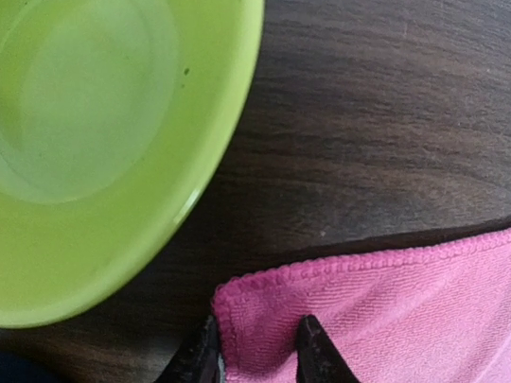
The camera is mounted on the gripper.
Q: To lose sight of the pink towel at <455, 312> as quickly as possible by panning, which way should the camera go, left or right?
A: left
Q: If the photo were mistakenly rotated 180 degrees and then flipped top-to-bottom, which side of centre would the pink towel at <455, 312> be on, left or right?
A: left
